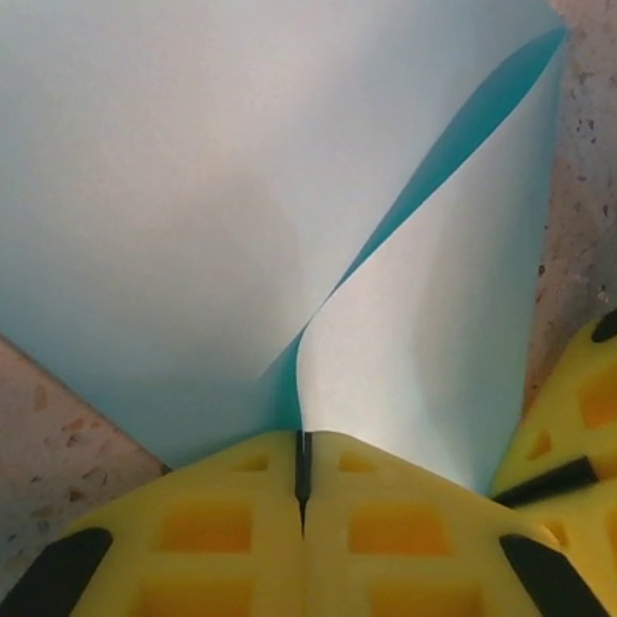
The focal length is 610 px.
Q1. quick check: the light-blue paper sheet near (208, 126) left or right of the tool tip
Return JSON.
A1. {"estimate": "left"}

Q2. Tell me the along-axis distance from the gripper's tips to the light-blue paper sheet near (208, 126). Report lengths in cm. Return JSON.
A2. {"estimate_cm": 1.1}

